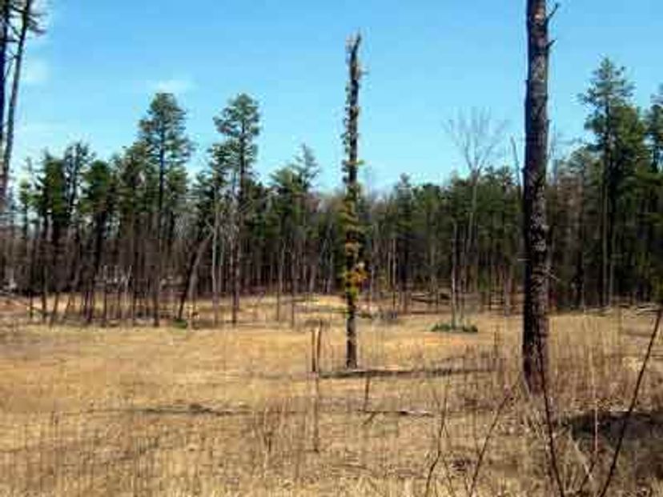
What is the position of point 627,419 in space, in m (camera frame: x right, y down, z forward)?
(0.67, 0.39, 1.85)

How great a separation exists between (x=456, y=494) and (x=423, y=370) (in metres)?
9.05

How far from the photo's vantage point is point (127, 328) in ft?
166

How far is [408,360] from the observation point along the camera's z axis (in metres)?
22.7

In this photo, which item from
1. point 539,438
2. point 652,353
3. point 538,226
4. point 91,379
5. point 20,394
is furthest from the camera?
point 91,379

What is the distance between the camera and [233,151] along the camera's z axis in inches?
2279

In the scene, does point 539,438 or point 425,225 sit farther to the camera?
point 425,225

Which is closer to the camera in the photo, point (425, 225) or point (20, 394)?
point (20, 394)

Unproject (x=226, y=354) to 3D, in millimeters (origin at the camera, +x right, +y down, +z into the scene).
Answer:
(-3838, 3881, 29688)

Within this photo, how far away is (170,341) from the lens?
38.8m

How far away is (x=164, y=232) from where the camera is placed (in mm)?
70625

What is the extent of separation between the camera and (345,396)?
41.8 ft

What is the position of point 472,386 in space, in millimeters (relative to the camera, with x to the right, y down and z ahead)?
(1752, 1717, 10156)

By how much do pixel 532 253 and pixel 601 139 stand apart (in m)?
46.7

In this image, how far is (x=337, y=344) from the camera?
31.8m

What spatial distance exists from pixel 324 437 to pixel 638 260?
175ft

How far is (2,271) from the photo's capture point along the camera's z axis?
75.9m

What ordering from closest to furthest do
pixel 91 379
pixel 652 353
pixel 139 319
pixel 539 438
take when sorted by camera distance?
1. pixel 539 438
2. pixel 652 353
3. pixel 91 379
4. pixel 139 319

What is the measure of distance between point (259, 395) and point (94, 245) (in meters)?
60.2

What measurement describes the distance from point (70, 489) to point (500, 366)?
5.22 metres

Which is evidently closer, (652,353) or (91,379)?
(652,353)

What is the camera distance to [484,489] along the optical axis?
5641mm

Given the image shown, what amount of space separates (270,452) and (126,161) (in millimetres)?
60170
